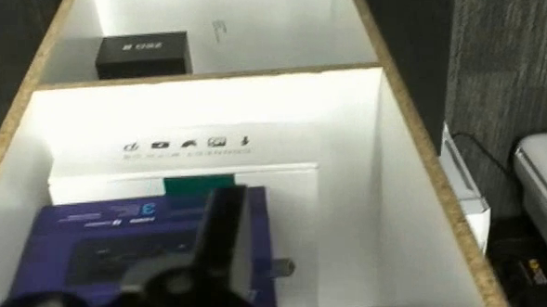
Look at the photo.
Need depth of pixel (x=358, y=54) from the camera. 67.1 cm.
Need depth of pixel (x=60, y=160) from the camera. 59.1 cm.
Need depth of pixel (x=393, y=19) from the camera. 88.0 cm.
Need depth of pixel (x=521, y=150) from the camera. 151.5 cm.
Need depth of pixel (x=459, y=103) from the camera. 152.3 cm.
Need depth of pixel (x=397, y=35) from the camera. 89.1 cm.
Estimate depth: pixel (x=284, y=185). 58.3 cm.
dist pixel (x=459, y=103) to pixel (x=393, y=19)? 69.8 cm.
